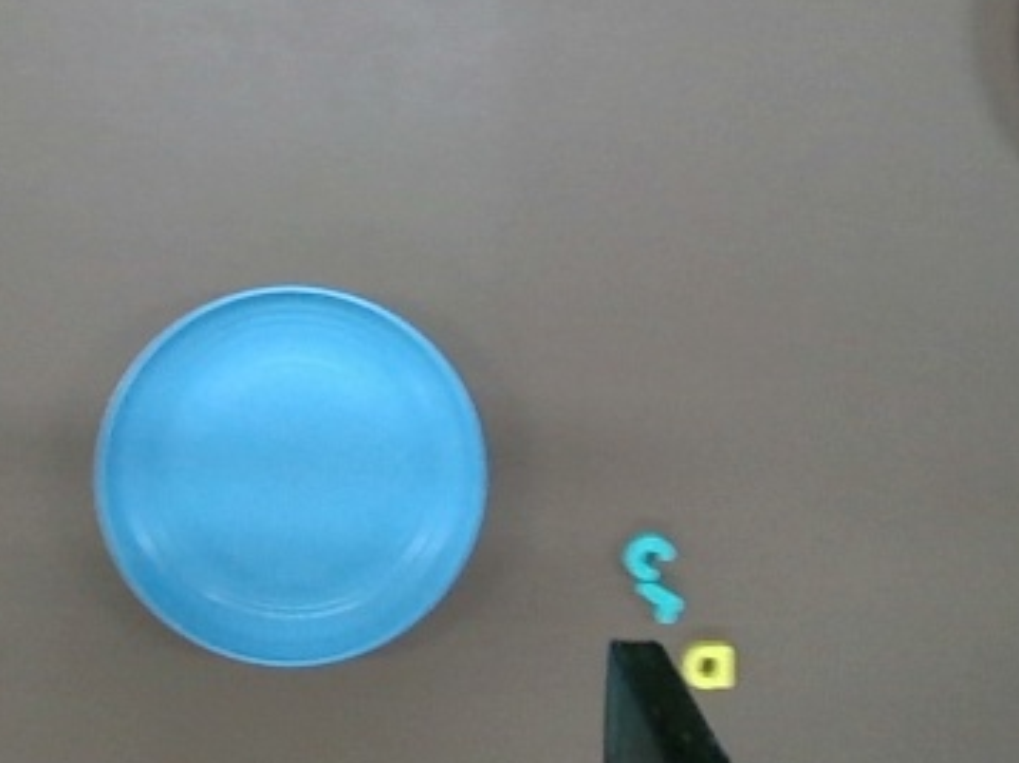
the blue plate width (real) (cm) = 20.1
